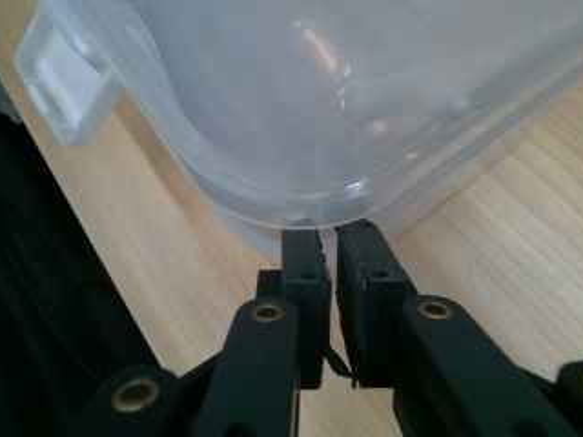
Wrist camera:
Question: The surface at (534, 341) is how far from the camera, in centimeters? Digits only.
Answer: 19.8

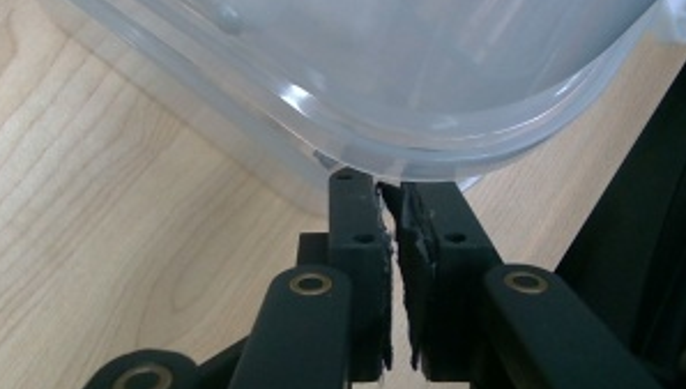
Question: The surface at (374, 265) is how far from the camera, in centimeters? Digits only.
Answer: 8.6

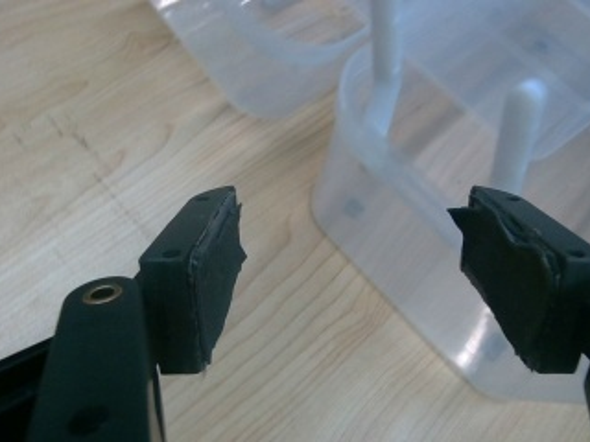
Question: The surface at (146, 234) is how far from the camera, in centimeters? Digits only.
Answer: 23.1

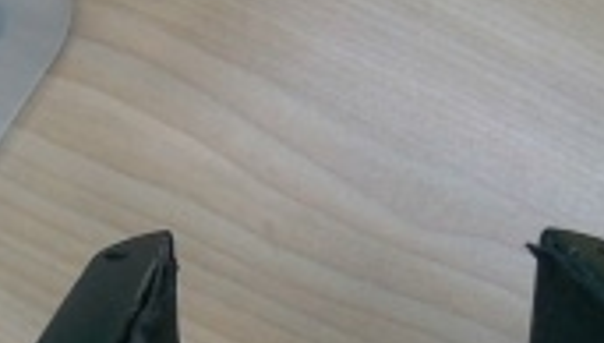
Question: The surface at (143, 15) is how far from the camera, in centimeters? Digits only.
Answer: 23.0

